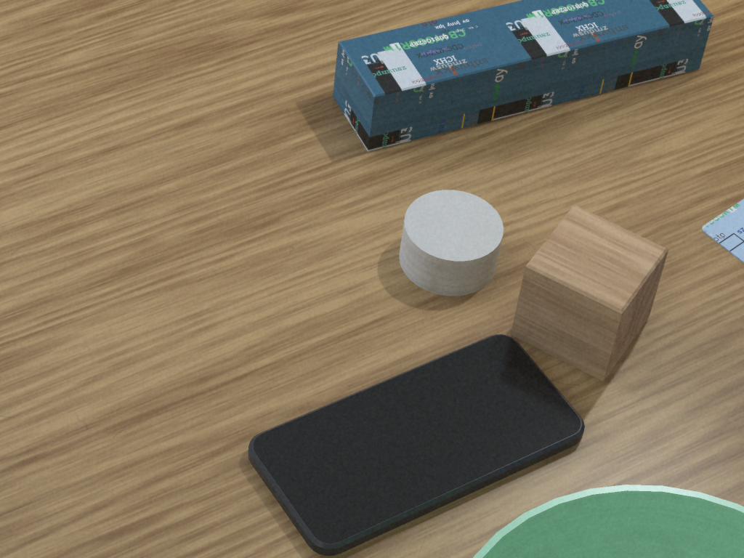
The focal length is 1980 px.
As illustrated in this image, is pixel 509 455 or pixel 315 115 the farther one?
pixel 315 115

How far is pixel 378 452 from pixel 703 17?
1.094 feet

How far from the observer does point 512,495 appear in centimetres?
88.1

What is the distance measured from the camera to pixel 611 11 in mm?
1059

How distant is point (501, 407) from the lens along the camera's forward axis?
90.4 centimetres

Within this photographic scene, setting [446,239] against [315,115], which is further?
[315,115]

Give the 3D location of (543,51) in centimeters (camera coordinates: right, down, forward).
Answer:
(8.9, -11.8, 103.0)

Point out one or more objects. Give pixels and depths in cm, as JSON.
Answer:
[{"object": "box", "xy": [510, 62], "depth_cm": 102.2}, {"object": "cube", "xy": [588, 292], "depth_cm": 90.1}]

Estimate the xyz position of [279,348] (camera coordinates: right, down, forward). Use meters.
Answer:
(-0.043, 0.032, 0.927)

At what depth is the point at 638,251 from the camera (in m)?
0.922

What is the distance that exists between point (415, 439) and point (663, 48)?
29.9 cm

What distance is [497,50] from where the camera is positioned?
102.8cm

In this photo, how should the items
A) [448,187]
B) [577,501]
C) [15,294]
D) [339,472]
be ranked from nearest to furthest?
[577,501], [339,472], [15,294], [448,187]

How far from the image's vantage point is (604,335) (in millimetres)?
910

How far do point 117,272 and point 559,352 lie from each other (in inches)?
8.44

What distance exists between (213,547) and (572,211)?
0.773ft

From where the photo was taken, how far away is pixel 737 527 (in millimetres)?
813

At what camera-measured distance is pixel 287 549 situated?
85.0cm
